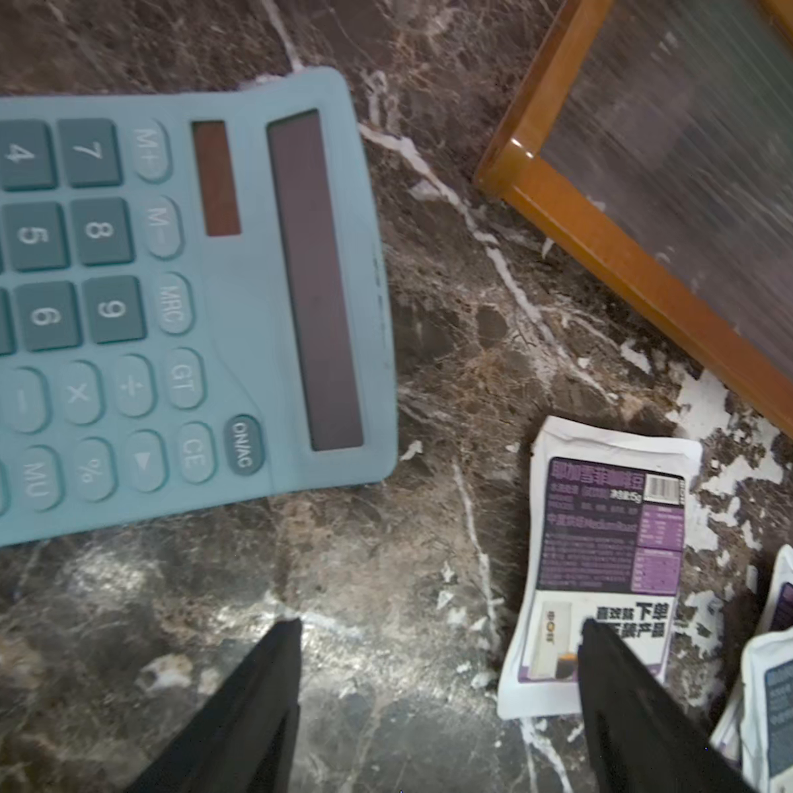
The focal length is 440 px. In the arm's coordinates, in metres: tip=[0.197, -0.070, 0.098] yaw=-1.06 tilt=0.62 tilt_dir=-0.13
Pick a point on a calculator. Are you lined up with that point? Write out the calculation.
Calculator: at (110, 273)
Spot straight below the gripper: (356, 535)
Gap right in the image ~ -0.076 m
Gap up in the image ~ 0.085 m
Image right, in the arm's axes = (cos(yaw), sin(yaw)) = (cos(-1.06), sin(-1.06)) = (0.489, -0.872)
Image up, in the arm's axes = (-sin(yaw), cos(yaw)) = (0.872, 0.489)
Move = gap right * image right + gap up * image up = -0.076 * (0.489, -0.872) + 0.085 * (0.872, 0.489) = (0.037, 0.108) m
Target = tip + move = (0.197, -0.070) + (0.037, 0.108) = (0.234, 0.038) m
Distance to move = sqrt(0.037**2 + 0.108**2) = 0.114 m
Lined up (within 0.02 m)? 0.114 >= 0.02, so no
